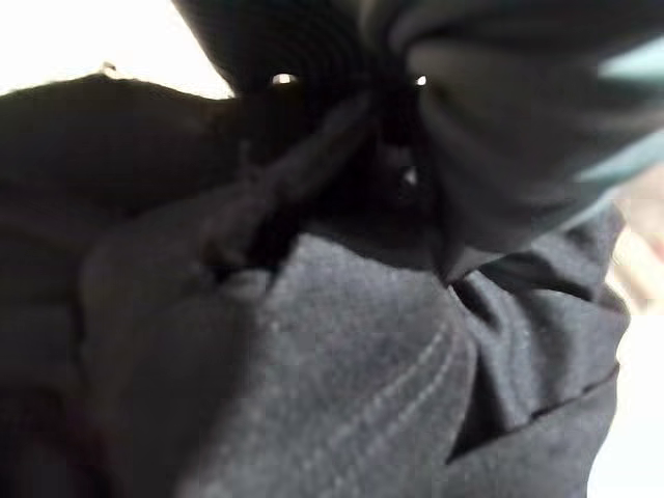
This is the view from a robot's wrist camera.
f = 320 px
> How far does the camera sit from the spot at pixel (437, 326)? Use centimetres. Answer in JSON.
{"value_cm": 6.5}
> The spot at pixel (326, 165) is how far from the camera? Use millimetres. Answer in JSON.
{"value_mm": 75}
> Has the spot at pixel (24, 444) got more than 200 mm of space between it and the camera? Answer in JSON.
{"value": false}
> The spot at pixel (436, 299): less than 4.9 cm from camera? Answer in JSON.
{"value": false}
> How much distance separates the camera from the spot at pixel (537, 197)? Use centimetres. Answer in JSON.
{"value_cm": 6.1}
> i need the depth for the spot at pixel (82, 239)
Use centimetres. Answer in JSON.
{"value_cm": 10.2}
